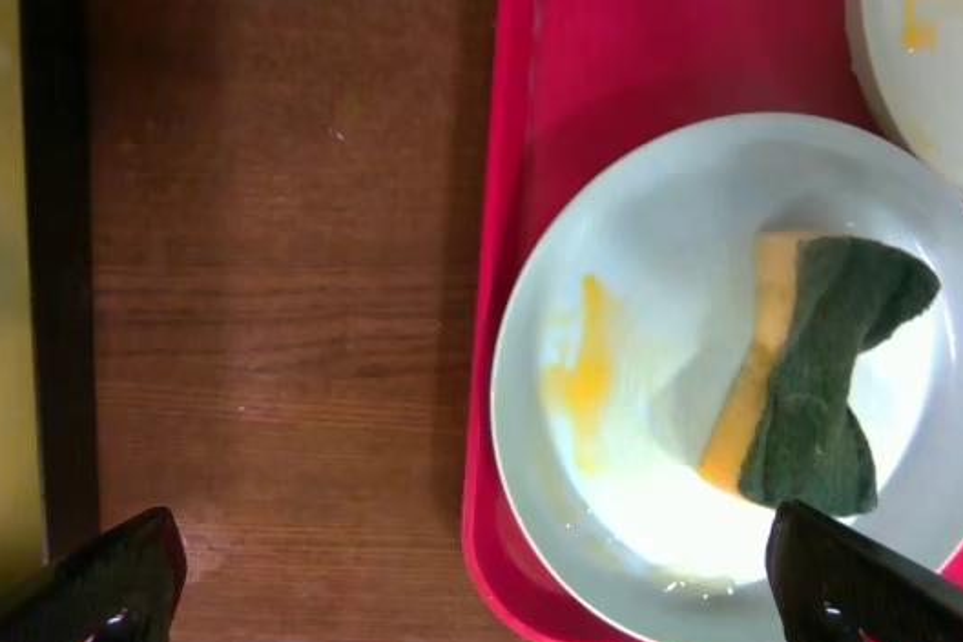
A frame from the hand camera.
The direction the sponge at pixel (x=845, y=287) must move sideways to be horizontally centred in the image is left.
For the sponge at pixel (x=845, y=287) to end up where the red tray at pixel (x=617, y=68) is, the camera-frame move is 6.7 centimetres left, 7.9 centimetres up and 2.2 centimetres forward.
